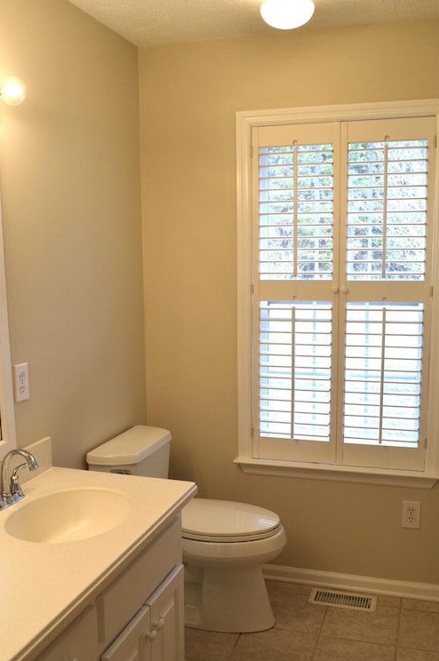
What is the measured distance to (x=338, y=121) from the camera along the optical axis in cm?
280

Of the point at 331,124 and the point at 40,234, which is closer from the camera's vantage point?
the point at 40,234

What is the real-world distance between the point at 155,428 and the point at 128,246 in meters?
0.81

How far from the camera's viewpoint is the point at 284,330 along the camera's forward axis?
2.93m

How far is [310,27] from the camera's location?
2795mm

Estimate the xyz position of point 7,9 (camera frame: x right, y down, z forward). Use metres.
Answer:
(-0.64, -0.97, 2.07)

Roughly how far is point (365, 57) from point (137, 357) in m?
1.58

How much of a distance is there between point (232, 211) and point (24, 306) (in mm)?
1142

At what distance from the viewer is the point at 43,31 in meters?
2.26

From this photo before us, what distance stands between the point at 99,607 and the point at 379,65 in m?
2.28

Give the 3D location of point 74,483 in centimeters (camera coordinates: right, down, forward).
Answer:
(-46, 49, 210)

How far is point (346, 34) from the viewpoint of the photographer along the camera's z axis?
277 cm

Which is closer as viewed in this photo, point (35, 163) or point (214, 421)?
point (35, 163)

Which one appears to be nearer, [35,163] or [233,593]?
[35,163]

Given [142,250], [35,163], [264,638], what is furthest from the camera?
[142,250]

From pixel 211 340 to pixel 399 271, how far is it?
2.85ft

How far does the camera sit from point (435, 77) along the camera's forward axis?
2.70 metres

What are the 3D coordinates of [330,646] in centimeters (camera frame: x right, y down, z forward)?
(43, 123, 257)

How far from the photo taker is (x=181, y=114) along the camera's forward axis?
9.83 ft

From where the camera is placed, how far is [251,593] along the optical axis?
267 cm

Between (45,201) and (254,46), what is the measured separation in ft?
3.94

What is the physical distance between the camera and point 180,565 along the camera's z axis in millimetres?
2131

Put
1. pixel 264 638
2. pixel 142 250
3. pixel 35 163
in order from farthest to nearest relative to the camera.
pixel 142 250 > pixel 264 638 > pixel 35 163
